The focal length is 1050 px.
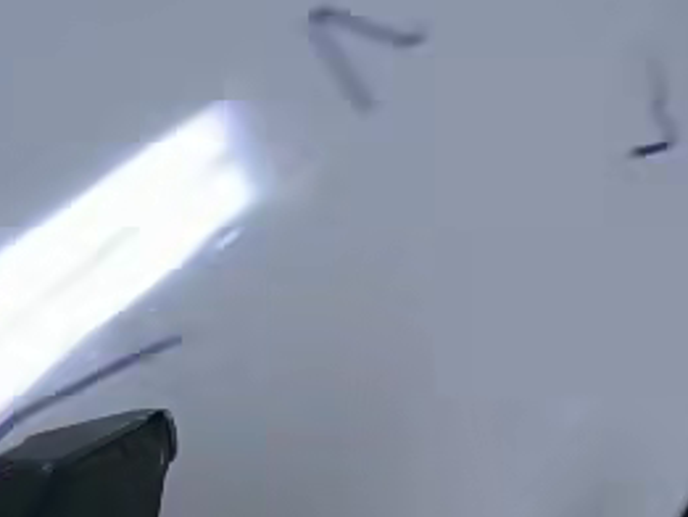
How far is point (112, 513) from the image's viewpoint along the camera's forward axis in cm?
8.5

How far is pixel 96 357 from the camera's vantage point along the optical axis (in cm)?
16.6

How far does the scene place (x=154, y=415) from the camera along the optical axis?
10.1cm

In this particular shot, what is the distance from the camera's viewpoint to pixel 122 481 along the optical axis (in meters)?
0.090

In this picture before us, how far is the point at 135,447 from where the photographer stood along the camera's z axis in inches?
3.73
